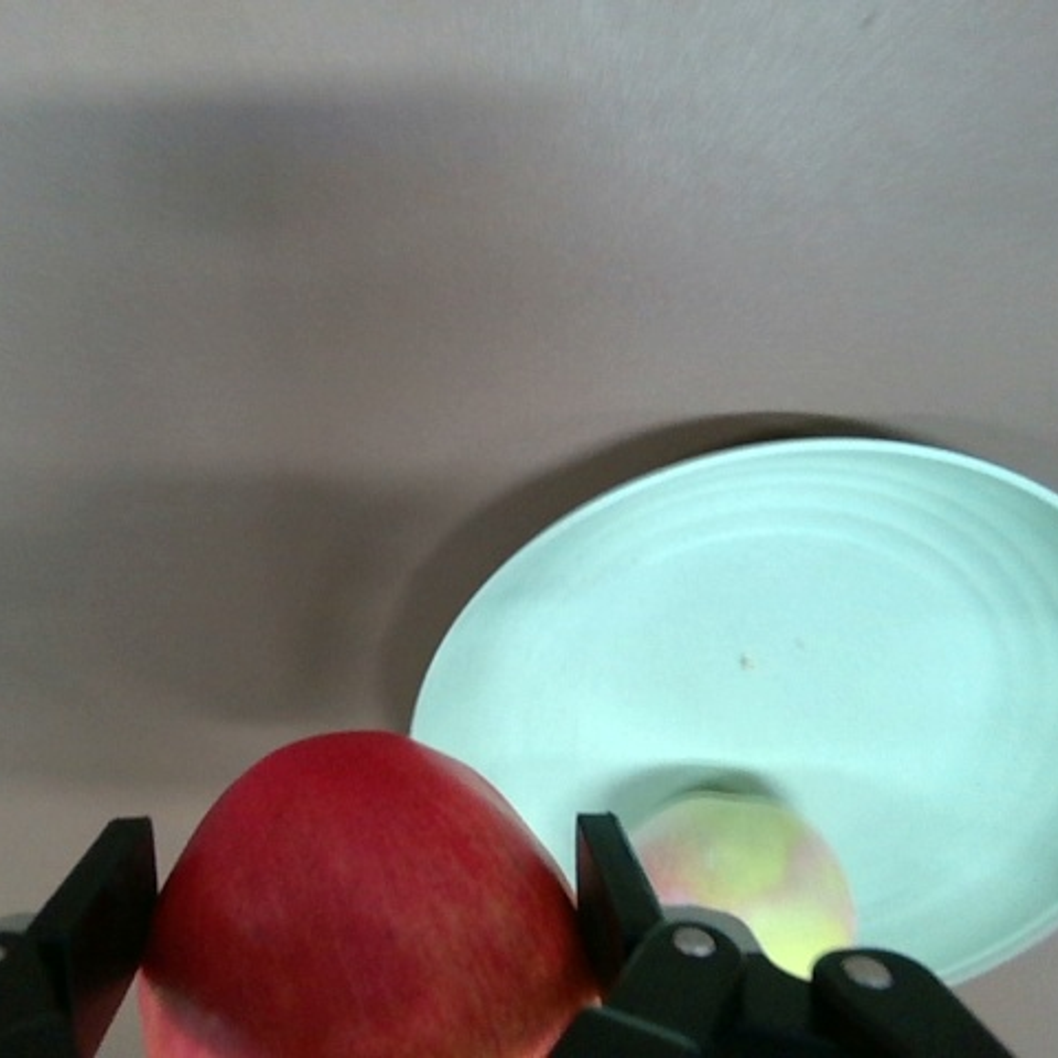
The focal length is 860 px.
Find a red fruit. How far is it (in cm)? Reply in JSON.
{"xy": [360, 904], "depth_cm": 12.1}
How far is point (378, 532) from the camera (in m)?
0.26
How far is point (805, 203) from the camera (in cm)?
20.9
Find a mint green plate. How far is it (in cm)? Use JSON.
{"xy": [865, 633], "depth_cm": 25.3}
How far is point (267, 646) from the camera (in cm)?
28.2
